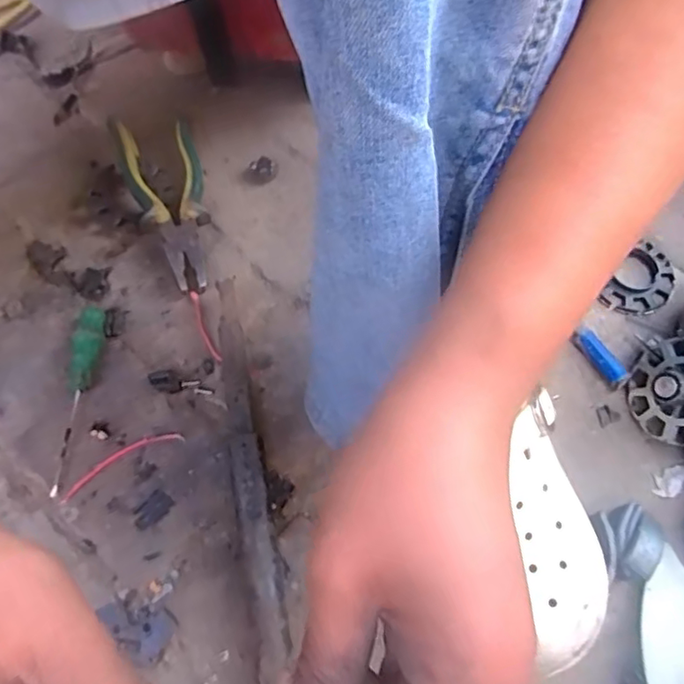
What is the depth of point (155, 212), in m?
0.506
